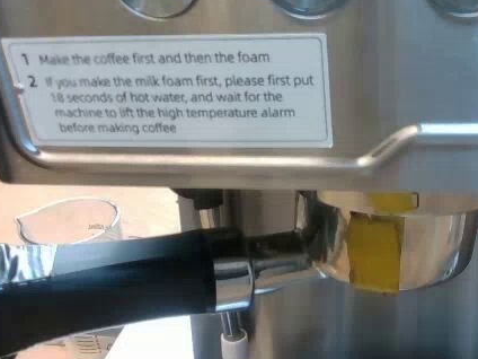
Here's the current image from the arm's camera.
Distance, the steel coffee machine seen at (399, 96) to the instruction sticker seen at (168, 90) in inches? 2.0
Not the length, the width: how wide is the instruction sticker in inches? 1.0
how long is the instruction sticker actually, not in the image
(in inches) 2.7
